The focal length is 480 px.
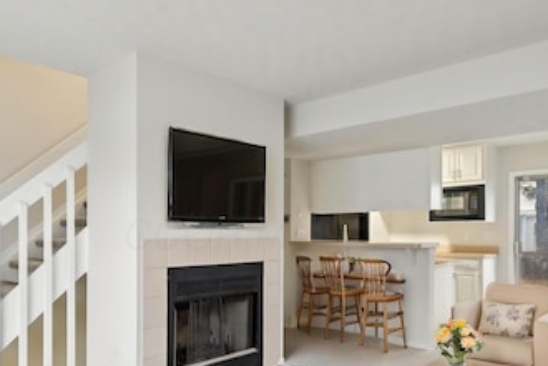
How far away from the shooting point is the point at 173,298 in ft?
11.5

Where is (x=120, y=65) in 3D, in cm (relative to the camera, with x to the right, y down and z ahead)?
(-114, -85, 355)

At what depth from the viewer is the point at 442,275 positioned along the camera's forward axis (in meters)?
5.48

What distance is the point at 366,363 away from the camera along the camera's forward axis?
172 inches

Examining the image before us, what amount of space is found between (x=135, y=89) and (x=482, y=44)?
2.39 meters

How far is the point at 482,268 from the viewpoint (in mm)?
6416

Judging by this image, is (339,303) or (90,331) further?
(339,303)

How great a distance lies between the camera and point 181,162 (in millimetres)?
3569

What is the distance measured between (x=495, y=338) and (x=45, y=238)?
3393 millimetres

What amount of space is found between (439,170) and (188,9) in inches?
157

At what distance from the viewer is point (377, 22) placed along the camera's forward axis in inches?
123

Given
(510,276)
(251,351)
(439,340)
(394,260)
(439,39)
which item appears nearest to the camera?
(439,340)

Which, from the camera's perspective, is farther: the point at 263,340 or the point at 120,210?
the point at 263,340

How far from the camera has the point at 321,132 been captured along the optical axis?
15.5 ft

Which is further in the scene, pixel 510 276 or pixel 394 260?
pixel 510 276

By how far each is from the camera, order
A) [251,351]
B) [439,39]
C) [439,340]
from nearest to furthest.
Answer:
[439,340] → [439,39] → [251,351]

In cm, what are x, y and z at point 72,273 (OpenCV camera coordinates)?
(-159, 72, 359)

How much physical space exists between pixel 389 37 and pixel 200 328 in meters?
2.56

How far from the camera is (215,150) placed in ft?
12.5

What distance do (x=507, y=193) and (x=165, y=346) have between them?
5404mm

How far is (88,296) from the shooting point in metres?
3.57

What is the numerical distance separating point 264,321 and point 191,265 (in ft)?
3.25

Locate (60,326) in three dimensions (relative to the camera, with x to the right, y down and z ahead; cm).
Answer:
(-220, 148, 463)
